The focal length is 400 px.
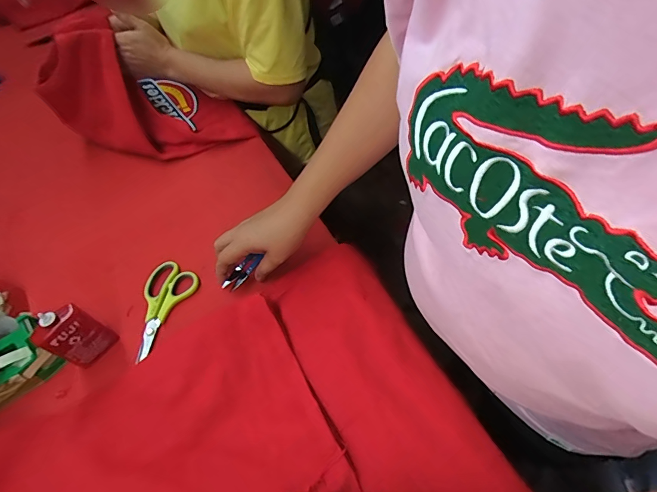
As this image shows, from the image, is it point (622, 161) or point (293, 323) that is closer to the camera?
point (622, 161)

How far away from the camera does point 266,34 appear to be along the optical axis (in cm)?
60.5

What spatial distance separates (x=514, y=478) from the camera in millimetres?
405

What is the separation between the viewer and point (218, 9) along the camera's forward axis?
0.631 m

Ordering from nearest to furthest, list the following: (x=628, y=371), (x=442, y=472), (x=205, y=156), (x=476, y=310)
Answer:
(x=628, y=371) < (x=476, y=310) < (x=442, y=472) < (x=205, y=156)

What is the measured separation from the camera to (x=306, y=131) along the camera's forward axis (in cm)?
88.2

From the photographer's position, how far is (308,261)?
576 millimetres

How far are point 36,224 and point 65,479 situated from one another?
0.434m

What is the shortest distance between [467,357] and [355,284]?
0.196m

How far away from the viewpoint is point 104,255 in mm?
610

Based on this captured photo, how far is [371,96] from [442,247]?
0.809 feet

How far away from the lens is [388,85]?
0.456 metres

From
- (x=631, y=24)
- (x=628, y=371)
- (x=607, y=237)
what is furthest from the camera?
(x=628, y=371)

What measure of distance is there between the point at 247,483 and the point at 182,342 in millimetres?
182

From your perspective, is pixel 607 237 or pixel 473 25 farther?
pixel 473 25

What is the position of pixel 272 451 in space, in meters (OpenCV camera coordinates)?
(-0.061, 0.224, 0.434)

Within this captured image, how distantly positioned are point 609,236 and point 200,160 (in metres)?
0.667

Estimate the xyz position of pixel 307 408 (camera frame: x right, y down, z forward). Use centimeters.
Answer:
(-2.4, 18.7, 45.9)

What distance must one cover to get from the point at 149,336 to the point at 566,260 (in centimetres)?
51.4

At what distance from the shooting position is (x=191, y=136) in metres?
0.743

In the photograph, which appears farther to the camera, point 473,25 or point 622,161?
point 473,25

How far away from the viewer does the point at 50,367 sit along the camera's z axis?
52.6 cm

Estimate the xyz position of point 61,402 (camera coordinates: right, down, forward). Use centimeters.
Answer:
(-33.8, 19.9, 50.5)
